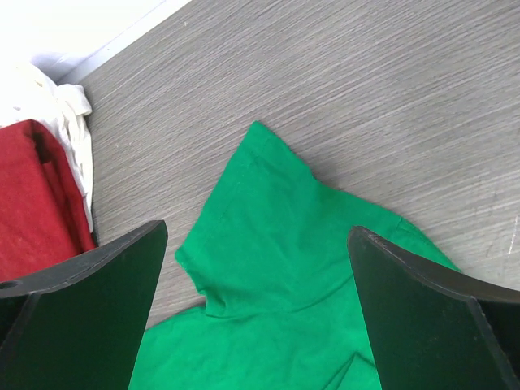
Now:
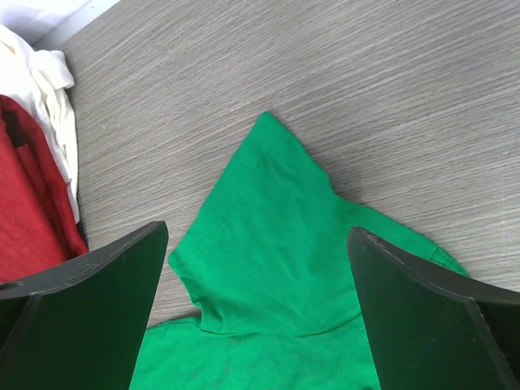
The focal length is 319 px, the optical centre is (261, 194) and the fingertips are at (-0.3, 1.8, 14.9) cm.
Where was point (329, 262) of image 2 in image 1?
[315, 241]
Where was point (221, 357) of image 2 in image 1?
[225, 343]
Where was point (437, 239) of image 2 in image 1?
[402, 212]
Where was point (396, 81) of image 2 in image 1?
[358, 90]
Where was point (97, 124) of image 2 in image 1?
[112, 144]
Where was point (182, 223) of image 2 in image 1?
[187, 222]
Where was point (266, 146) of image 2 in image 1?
[258, 150]
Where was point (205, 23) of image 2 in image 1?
[204, 56]
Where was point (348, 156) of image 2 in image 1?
[325, 151]
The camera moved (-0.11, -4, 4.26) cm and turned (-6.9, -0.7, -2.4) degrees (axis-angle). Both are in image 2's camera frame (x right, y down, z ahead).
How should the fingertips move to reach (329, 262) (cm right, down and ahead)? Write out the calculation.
Match in image 1: (315, 241)
Lens distortion: small
Without the rotation = (315, 241) rotated by (6.9, 0.7, 2.4) degrees = (317, 205)
Disparity in y = 205 − 262 = -57 px
Pixels from centre = 205 − 194 = 11 px
Depth = (focal length × move down − pixels from centre × move ahead) / disparity = (319 × (-4) − 11 × 4.26) / (-57) = (-1276 − 46.86) / (-57) = -1322.86 / (-57) = 23.2 cm
Right of the camera = (x − centre x) × depth / focal length = (329 − 261) × 23.2 / 319 = 4.9 cm
Down from the camera = (y − centre y) × depth / focal length = (262 − 194) × 23.2 / 319 = 4.9 cm
Offset = (right, down, depth) − fingertips = (4.9, 4.9, 23.2) − (-0.3, 1.8, 14.9) = (5.2, 3.1, 8.3) cm
Between the fingers? no
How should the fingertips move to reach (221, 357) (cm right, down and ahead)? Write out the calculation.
Match in image 1: (225, 343)
Lens distortion: small
Without the rotation = (225, 343) rotated by (6.9, 0.7, 2.4) degrees = (225, 297)
Disparity in y = 297 − 357 = -60 px
Pixels from centre = 297 − 194 = 103 px
Depth = (focal length × move down − pixels from centre × move ahead) / disparity = (319 × (-4) − 103 × 4.26) / (-60) = (-1276 − 438.78) / (-60) = -1714.78 / (-60) = 28.6 cm
Right of the camera = (x − centre x) × depth / focal length = (221 − 261) × 28.6 / 319 = -3.6 cm
Down from the camera = (y − centre y) × depth / focal length = (357 − 194) × 28.6 / 319 = 14.6 cm
Offset = (right, down, depth) − fingertips = (-3.6, 14.6, 28.6) − (-0.3, 1.8, 14.9) = (-3.3, 12.8, 13.7) cm
Between the fingers? no
